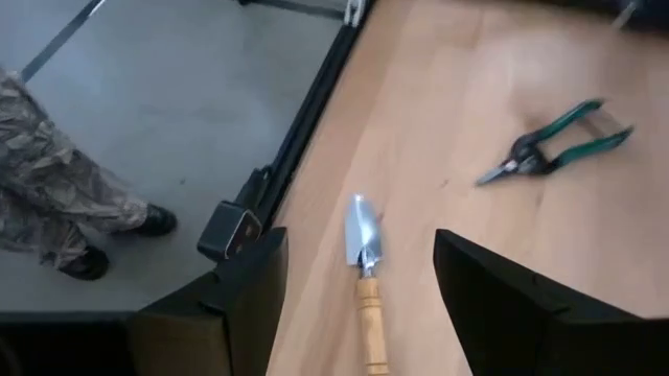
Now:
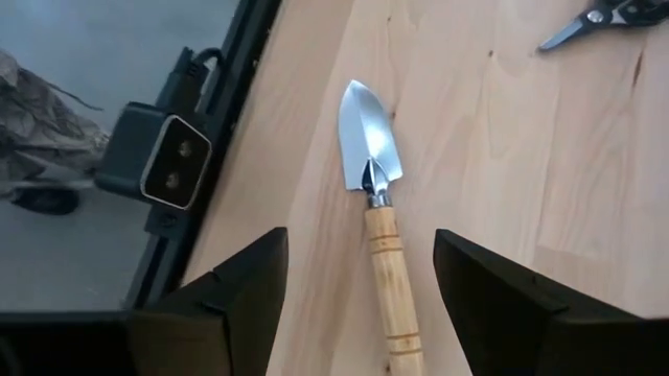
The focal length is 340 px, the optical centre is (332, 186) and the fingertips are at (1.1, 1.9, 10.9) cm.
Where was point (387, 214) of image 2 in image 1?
[372, 282]
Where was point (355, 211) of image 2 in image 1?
[351, 280]
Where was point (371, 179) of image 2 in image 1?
[363, 259]
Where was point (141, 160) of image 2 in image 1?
[227, 236]
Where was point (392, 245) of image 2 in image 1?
[374, 303]
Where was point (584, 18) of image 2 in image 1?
[504, 166]
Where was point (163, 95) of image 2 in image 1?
[239, 197]
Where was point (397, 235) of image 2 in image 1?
[378, 297]
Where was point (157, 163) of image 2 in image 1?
[234, 238]
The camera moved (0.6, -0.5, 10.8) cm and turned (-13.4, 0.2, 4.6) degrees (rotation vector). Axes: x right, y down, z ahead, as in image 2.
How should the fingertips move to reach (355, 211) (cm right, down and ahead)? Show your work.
In image 1: (351, 280)
Lens distortion: small
Corrected for the turn = (351, 280) rotated by (13.4, -0.2, -4.6) degrees = (353, 197)
Disparity in y = 197 − 211 = -14 px
Pixels from centre = 197 − 186 = 11 px
Depth = (focal length × move down − pixels from centre × move ahead) / disparity = (340 × (-0.5) − 11 × 10.8) / (-14) = (-170 − 118.8) / (-14) = -288.8 / (-14) = 20.6 cm
Right of the camera = (x − centre x) × depth / focal length = (355 − 332) × 20.6 / 340 = 1.4 cm
Down from the camera = (y − centre y) × depth / focal length = (211 − 186) × 20.6 / 340 = 1.5 cm
Offset = (right, down, depth) − fingertips = (1.4, 1.5, 20.6) − (1.1, 1.9, 10.9) = (0.3, -0.4, 9.7) cm
Would the fingertips close on that exact spot? no
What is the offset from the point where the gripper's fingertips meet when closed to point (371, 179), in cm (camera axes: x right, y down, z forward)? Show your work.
In image 1: (363, 259)
Lens distortion: small
Corrected for the turn = (363, 259) rotated by (13.4, -0.2, -4.6) degrees = (364, 176)
Disparity in x = 364 − 371 = -7 px, too small to triangulate
Estimated depth ≈ 19.2 cm
Right of the camera = (x − centre x) × depth / focal length = (371 − 332) × 19.2 / 340 = 2.2 cm
Down from the camera = (y − centre y) × depth / focal length = (179 − 186) × 19.2 / 340 = -0.4 cm
Offset = (right, down, depth) − fingertips = (2.2, -0.4, 19.2) − (1.1, 1.9, 10.9) = (1.1, -2.3, 8.3) cm
Would the fingertips close on that exact spot? no
